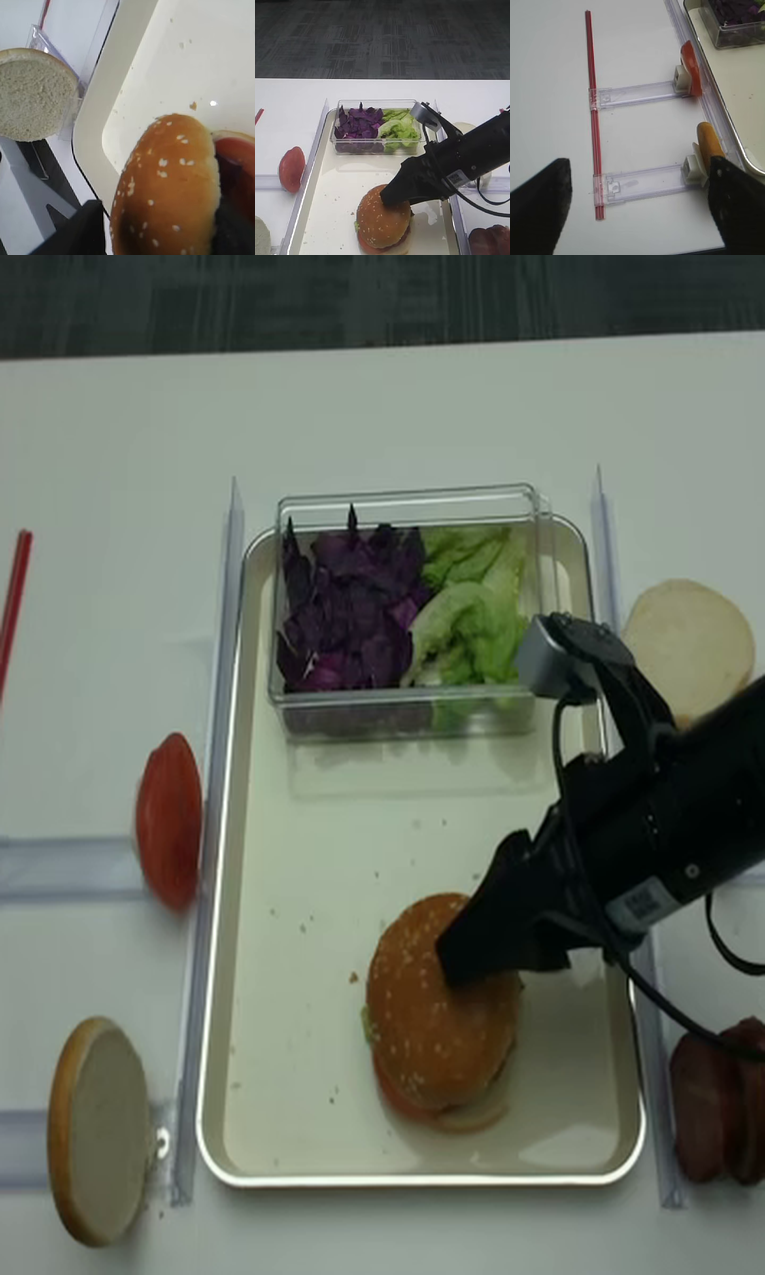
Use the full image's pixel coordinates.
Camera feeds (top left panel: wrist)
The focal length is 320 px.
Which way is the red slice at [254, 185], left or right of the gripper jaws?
To grasp the red slice at [254, 185], the jaws have to slide right.
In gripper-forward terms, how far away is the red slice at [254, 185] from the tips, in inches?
Depth-wise, along the approach, the red slice at [254, 185] lies in front of the fingers by 1.1 in.
